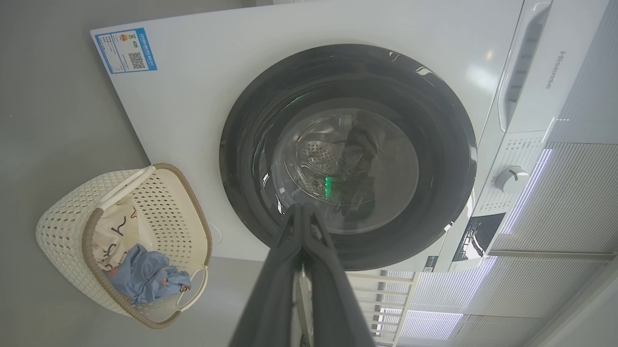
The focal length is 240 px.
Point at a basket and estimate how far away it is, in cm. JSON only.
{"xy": [172, 225], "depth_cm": 53.9}
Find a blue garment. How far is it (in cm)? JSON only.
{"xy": [140, 275], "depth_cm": 43.9}
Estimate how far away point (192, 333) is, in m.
0.70
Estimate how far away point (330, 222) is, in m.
0.54
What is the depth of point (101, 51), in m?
0.39
